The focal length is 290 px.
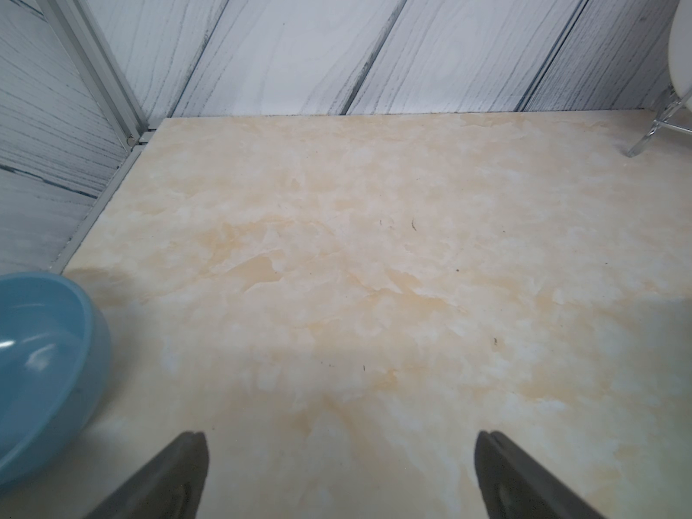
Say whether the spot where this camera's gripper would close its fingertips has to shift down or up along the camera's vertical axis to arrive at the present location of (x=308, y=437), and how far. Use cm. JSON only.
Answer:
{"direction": "down", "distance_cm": 3.4}

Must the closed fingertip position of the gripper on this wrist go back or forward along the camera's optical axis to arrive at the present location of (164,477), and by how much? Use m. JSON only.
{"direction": "back", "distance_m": 0.023}

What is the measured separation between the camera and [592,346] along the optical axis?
18.9 cm

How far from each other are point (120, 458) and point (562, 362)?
0.834 ft

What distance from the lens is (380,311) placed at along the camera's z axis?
0.198 meters

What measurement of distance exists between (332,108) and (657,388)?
37.7cm

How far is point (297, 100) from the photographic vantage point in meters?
0.368

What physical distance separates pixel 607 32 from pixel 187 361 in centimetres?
50.7

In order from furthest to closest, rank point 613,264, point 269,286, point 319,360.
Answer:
point 613,264
point 269,286
point 319,360

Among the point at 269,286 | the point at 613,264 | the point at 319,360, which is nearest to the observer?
the point at 319,360

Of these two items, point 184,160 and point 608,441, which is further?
point 184,160

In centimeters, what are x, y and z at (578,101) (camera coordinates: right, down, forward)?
(28.9, -18.5, 39.0)

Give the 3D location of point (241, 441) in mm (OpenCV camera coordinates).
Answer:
(-56, 91, 147)

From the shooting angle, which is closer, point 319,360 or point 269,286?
point 319,360

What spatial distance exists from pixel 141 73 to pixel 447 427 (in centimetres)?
44.8

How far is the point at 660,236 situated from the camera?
0.817 feet

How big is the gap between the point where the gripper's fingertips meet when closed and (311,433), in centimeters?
6.9

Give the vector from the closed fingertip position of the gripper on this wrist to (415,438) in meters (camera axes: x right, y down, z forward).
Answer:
(0.041, 0.034, 0.060)

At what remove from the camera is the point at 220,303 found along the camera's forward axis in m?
0.197

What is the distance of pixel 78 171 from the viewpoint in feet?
0.973

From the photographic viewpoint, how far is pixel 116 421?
14.8 centimetres

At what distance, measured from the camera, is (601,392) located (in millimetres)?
171

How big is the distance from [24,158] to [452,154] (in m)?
0.406

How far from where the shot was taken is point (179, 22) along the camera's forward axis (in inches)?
12.12

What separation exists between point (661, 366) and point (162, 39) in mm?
501

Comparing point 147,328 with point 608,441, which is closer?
point 608,441

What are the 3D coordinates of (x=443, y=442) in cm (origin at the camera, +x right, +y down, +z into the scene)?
(5.1, 9.1, 15.2)
